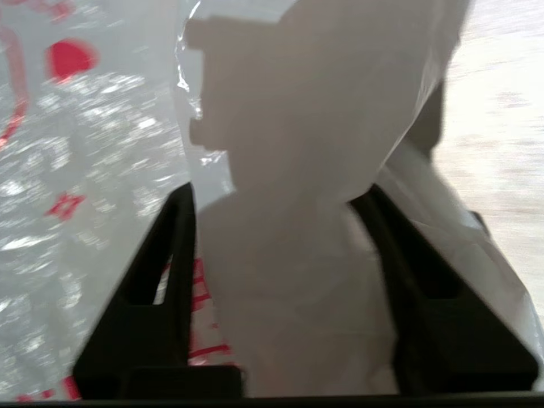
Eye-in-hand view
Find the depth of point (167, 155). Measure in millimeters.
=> 178 mm
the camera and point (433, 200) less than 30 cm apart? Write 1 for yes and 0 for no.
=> 1
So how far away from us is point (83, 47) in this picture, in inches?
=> 7.2 in
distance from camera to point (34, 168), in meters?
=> 0.183 m
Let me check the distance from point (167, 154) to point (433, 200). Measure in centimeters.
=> 12.1 cm
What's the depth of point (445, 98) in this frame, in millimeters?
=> 155 mm
